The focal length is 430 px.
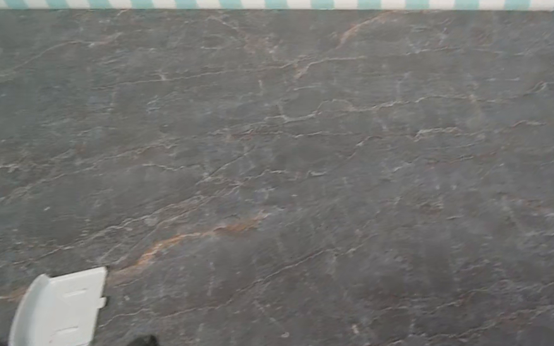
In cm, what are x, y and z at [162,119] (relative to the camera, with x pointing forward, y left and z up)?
(40.9, 9.8, 4.7)

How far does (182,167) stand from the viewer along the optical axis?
368 millimetres

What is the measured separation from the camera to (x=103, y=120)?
1.392 ft

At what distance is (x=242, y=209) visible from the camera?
32.8 cm

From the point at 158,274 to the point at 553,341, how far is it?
0.25 meters

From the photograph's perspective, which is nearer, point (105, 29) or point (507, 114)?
point (507, 114)

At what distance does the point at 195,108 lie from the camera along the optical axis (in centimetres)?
41.0

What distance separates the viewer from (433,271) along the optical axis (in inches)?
10.42

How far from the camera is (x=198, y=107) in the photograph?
1.348 ft

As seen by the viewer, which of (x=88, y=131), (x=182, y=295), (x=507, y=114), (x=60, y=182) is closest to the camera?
(x=182, y=295)

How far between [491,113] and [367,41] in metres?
0.15

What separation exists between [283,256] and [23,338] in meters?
0.15

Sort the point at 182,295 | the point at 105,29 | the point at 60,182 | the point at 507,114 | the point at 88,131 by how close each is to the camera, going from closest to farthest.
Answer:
the point at 182,295
the point at 507,114
the point at 60,182
the point at 88,131
the point at 105,29

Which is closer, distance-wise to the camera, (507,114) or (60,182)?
(507,114)

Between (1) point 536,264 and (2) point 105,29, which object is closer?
(1) point 536,264

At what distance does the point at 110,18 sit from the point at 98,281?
34.0cm

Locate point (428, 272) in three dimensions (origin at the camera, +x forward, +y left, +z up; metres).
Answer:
(0.265, -0.097, -0.059)

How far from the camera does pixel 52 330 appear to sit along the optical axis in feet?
0.99

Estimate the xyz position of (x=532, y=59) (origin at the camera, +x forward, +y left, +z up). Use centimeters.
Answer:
(36.3, -24.6, 10.3)

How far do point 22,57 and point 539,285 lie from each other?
1.773ft

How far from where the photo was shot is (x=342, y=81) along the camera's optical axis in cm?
39.4

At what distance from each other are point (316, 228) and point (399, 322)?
83 mm

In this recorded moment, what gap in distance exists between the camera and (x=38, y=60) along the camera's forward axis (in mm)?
509
